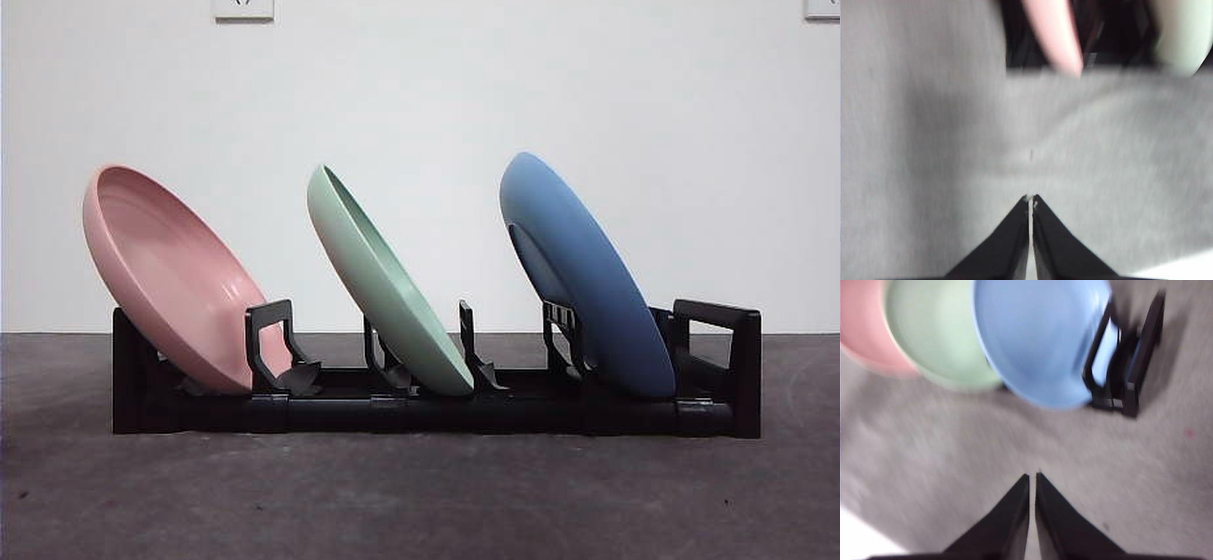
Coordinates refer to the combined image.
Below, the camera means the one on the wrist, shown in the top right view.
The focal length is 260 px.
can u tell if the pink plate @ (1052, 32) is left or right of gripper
Right

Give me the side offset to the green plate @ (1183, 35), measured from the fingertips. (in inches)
Right 5.6 in

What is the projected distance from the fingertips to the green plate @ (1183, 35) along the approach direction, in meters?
0.161 m

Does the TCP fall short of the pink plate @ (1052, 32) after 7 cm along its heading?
Yes

